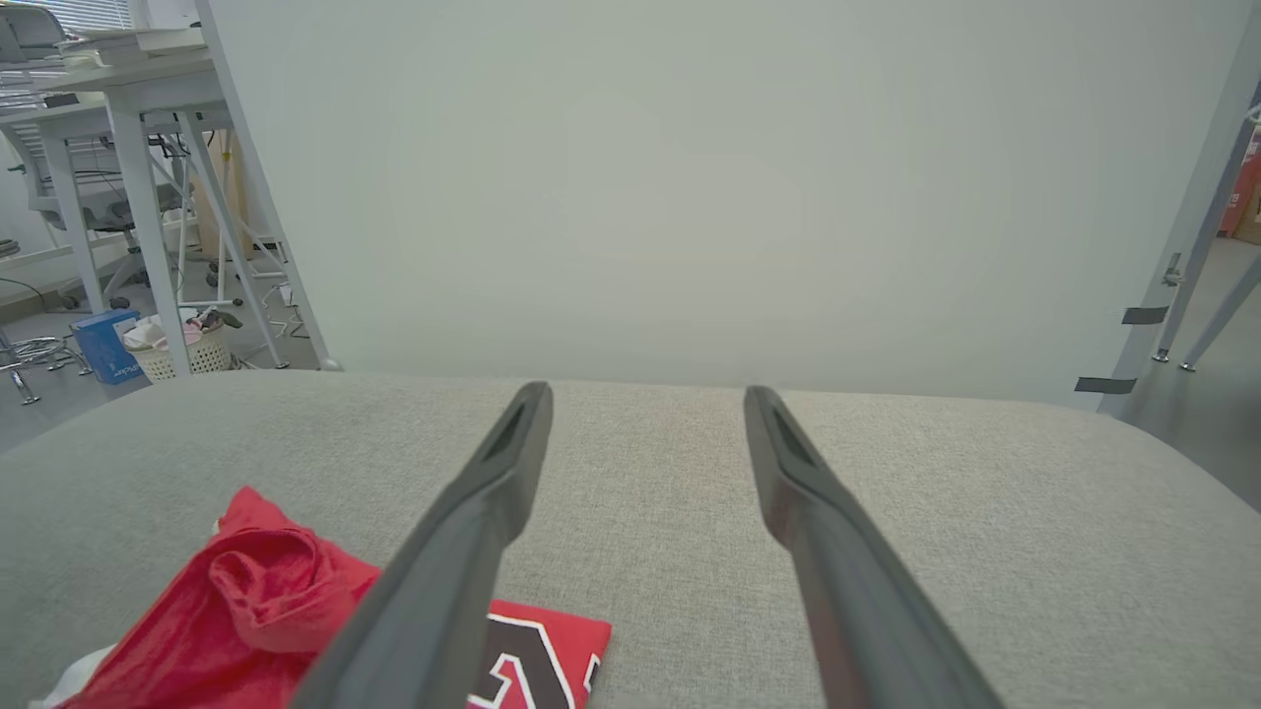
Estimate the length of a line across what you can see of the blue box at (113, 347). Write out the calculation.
Physical span ≈ 22.0 cm
Edge pixels: (102, 314), (124, 380)
Span in the image = √((124 − 102)² + (380 − 314)²) = 70 px
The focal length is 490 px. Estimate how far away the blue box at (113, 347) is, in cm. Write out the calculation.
Depth = focal length × physical span / span in the image = 490 × 22.0 / 70 = 154.0 cm
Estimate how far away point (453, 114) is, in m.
0.631
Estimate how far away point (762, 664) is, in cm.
22.3
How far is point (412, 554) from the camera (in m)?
0.068
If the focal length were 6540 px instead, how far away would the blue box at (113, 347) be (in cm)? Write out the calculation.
Depth = focal length × physical span / span in the image = 6540 × 22.0 / 70 = 2055.4 cm
